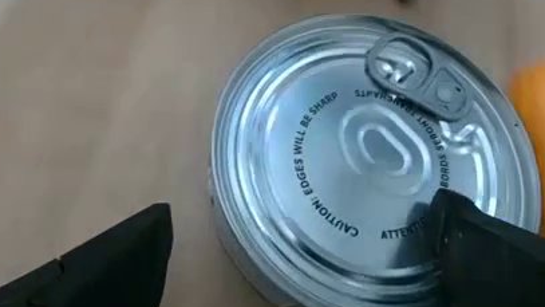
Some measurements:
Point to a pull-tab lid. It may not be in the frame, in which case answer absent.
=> (378, 211)
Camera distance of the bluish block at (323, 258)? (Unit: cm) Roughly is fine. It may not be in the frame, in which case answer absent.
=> absent
